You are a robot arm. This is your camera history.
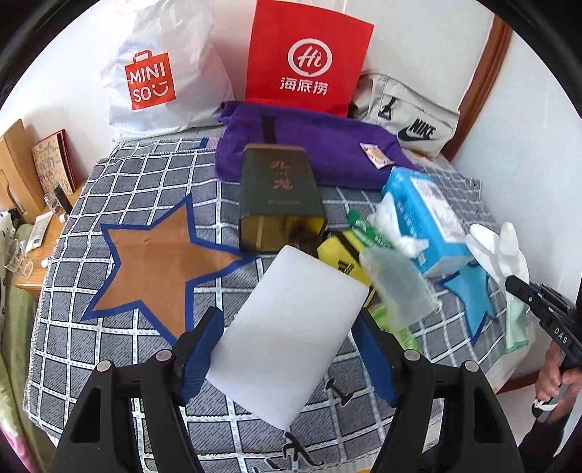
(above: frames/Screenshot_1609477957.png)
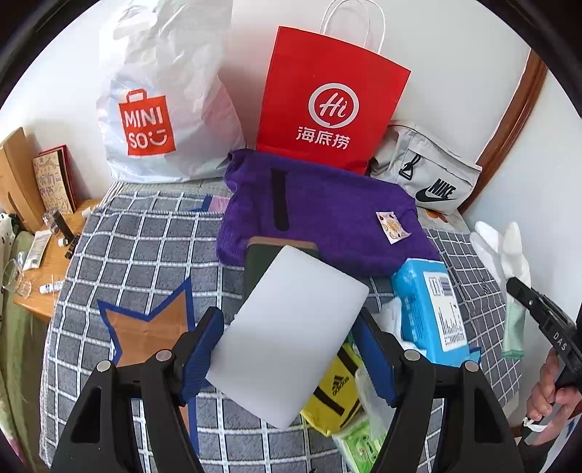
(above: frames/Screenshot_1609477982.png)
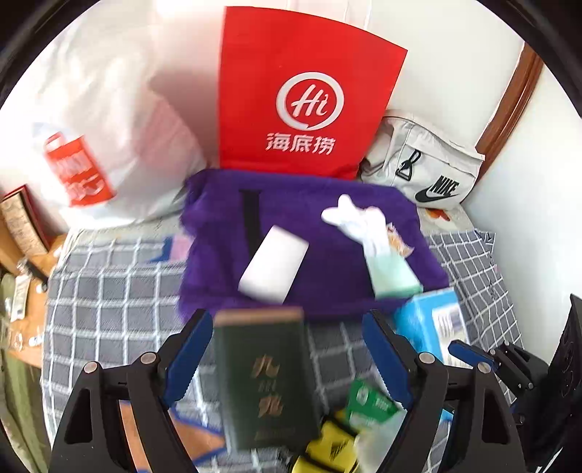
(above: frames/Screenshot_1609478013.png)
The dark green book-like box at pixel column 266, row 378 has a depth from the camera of 15.1 cm.
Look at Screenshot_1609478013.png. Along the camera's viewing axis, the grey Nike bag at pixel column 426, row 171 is 33.5 cm out.
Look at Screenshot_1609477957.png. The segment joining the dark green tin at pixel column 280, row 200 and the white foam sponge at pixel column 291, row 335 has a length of 13.1 cm.
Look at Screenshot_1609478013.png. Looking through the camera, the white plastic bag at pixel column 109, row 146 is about 13.6 cm away.
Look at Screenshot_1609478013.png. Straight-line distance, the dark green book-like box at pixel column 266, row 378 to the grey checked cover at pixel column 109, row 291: 21.5 cm.
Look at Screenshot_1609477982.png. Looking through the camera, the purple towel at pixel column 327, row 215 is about 36.3 cm away.
